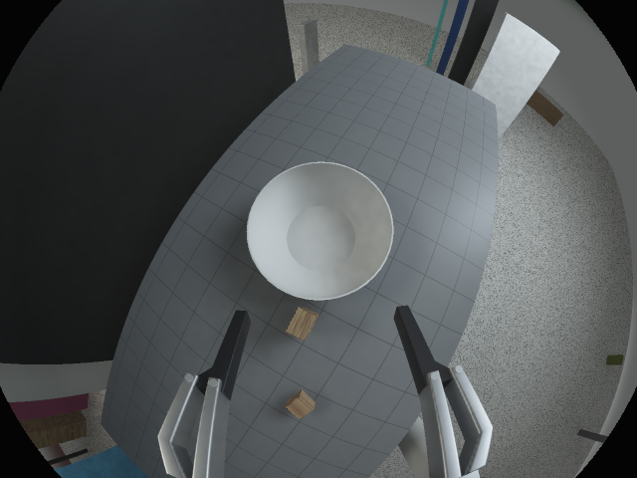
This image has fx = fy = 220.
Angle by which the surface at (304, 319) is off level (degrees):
1 deg
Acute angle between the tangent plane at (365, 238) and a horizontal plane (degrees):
38 deg
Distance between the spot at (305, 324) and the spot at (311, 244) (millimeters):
131 mm
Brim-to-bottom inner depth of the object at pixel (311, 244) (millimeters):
58 mm
